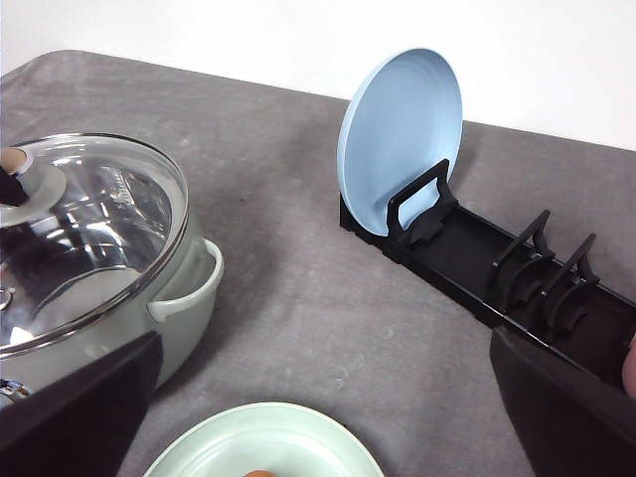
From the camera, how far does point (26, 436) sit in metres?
0.073

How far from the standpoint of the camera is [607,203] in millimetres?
580

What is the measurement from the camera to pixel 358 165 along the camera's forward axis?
1.518ft

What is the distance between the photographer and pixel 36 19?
2.937 feet

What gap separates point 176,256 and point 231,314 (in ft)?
0.438

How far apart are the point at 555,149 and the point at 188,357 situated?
1.884 ft

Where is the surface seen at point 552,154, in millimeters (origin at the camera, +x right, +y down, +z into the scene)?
(325, -119, 652)

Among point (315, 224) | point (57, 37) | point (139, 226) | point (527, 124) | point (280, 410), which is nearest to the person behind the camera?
point (280, 410)

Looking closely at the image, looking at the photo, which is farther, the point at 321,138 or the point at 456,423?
the point at 321,138

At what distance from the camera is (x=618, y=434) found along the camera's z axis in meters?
0.074

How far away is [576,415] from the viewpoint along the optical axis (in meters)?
0.083

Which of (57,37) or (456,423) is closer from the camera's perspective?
(456,423)

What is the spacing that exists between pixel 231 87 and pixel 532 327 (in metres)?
0.628

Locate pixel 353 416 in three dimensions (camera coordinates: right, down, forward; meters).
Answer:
(0.023, 0.157, 0.394)

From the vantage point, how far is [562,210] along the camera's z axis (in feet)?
1.876

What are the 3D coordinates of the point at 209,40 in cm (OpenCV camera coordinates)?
(-20.6, -34.4, 78.9)

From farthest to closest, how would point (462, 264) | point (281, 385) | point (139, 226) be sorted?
point (462, 264)
point (139, 226)
point (281, 385)

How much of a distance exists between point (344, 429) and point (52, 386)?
0.305m

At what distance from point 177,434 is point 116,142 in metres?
0.270

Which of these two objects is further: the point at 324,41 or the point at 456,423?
the point at 324,41

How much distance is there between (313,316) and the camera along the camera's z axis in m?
0.465

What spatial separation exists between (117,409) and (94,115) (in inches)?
30.02

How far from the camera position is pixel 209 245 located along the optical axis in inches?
14.58
